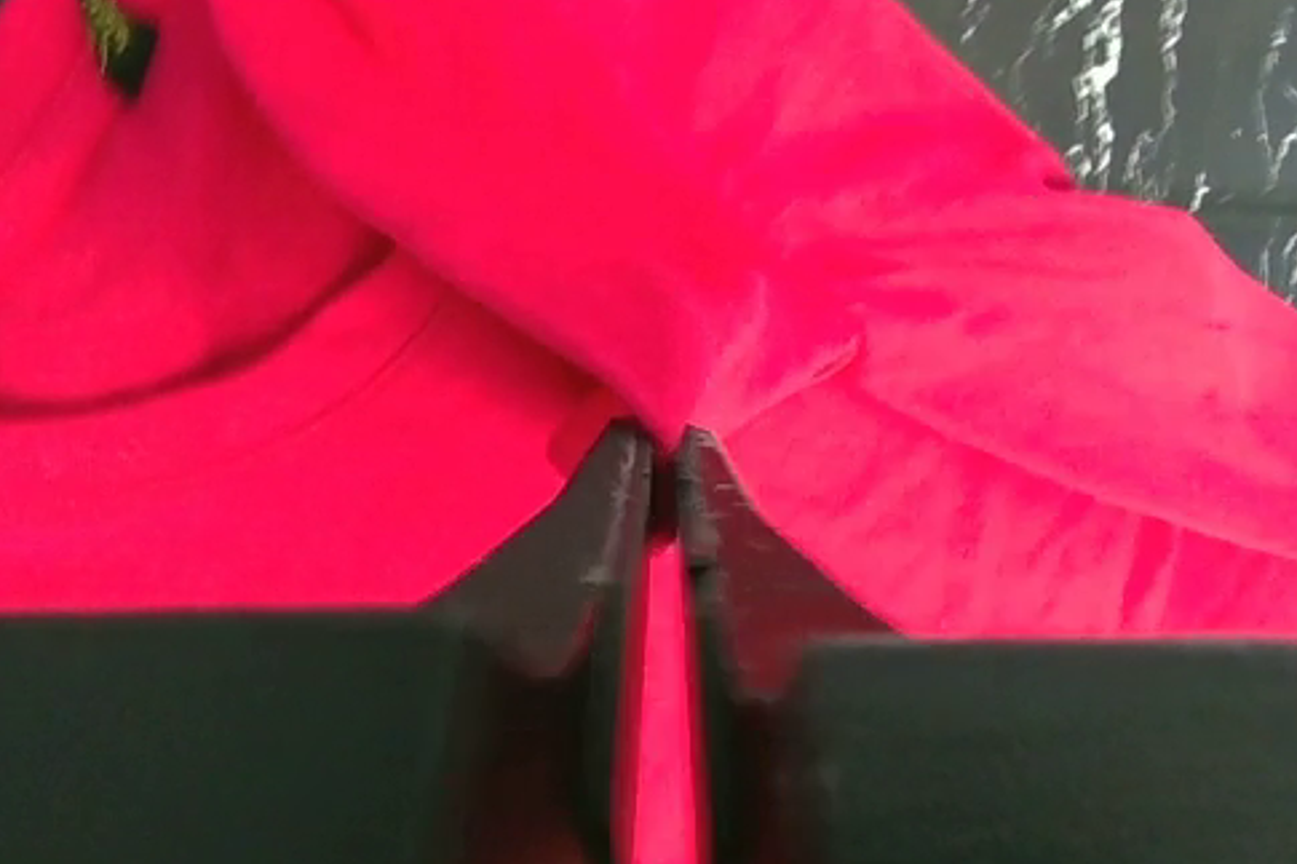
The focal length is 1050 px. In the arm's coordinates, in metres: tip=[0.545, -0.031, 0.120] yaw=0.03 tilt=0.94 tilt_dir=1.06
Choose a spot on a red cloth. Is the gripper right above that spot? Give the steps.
Red cloth: at (522, 135)
Spot straight below the gripper: (420, 365)
Offset right in the image ~ 0.021 m
Offset up in the image ~ 0.050 m
Image right, in the arm's axes = (cos(yaw), sin(yaw)) = (cos(0.03), sin(0.03)) = (1.000, 0.030)
Image up, in the arm's axes = (-sin(yaw), cos(yaw)) = (-0.030, 1.000)
Move = offset right * image right + offset up * image up = 0.021 * (1.000, 0.030) + 0.050 * (-0.030, 1.000) = (0.019, 0.051) m
New position = tip + move = (0.545, -0.031) + (0.019, 0.051) = (0.564, 0.020) m
Length of the move = sqrt(0.019**2 + 0.051**2) = 0.054 m
Lined up (within 0.02 m)? 0.054 >= 0.02, so no
